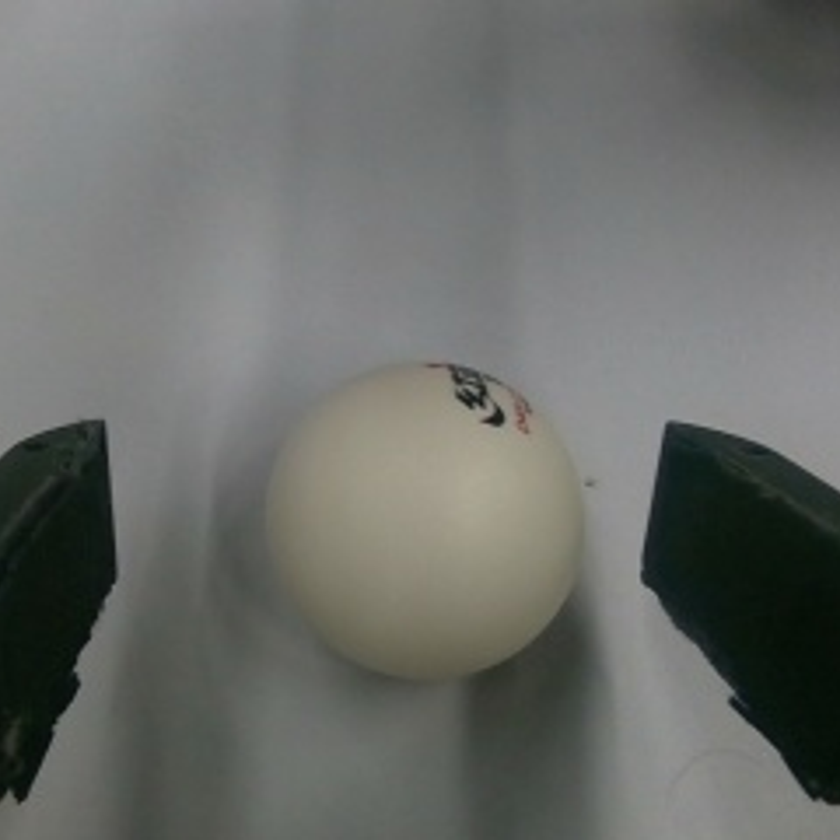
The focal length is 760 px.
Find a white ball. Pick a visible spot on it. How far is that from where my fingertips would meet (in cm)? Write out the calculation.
Where the fingertips would meet: at (380, 470), depth ≈ 11.4 cm
White ball: at (425, 498), depth ≈ 8.4 cm
Ahead = object depth - fingertip depth = 8.4 - 11.4 = -3.0 cm
Right of the fingertips ≈ 0.2 cm
Down from the fingertips ≈ 0.1 cm
Total distance = √(ahead² + right² + down²) = √((-3.0)² + 0.2² + 0.1²) = 3.0 cm
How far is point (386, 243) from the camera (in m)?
0.142
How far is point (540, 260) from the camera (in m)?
0.141
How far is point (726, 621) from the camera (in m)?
0.079
